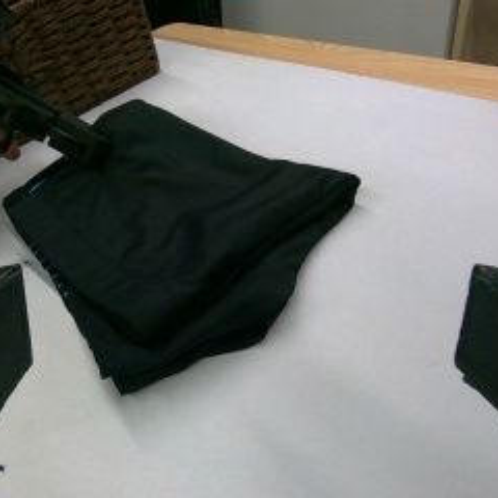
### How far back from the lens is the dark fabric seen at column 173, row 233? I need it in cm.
From the lens, the dark fabric seen at column 173, row 233 is about 25.7 centimetres away.

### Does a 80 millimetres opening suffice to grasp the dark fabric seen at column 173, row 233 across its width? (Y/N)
N

